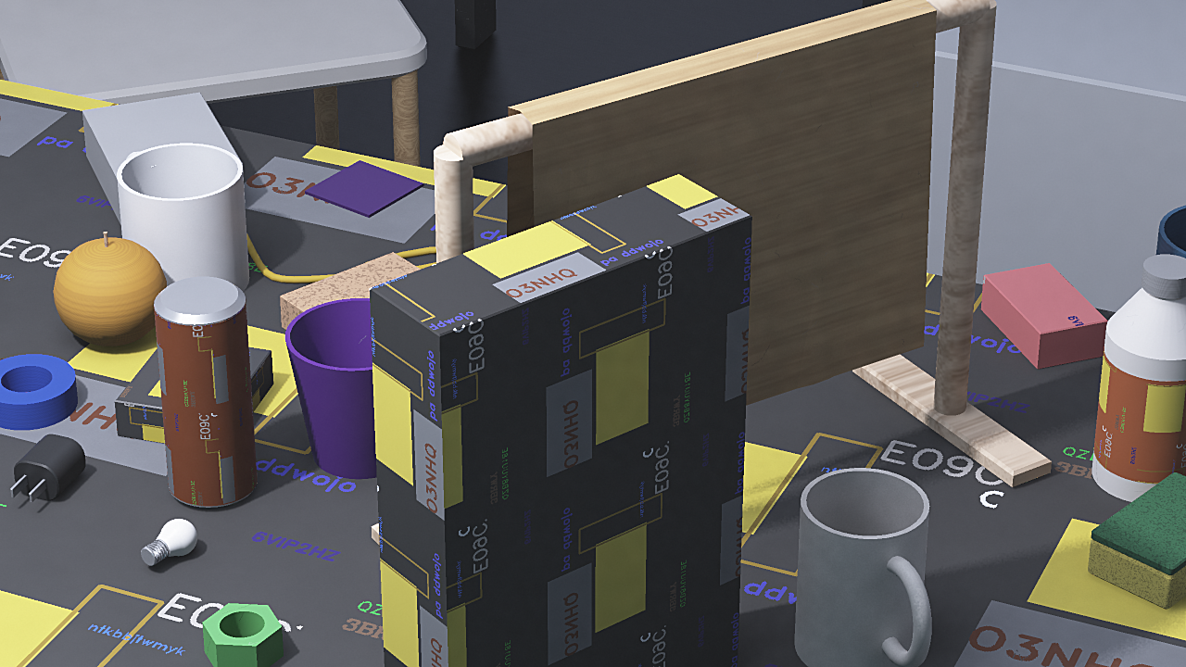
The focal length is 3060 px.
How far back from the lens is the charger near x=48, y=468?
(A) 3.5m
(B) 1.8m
(B) 1.8m
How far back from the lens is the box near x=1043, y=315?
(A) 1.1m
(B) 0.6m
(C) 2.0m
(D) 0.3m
(C) 2.0m
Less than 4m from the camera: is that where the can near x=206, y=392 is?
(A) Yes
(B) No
(A) Yes
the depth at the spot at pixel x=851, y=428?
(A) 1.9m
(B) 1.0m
(A) 1.9m
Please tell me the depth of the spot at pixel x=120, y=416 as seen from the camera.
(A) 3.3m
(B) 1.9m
(B) 1.9m
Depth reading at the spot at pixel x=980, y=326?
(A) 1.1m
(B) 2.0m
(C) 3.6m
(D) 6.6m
(B) 2.0m
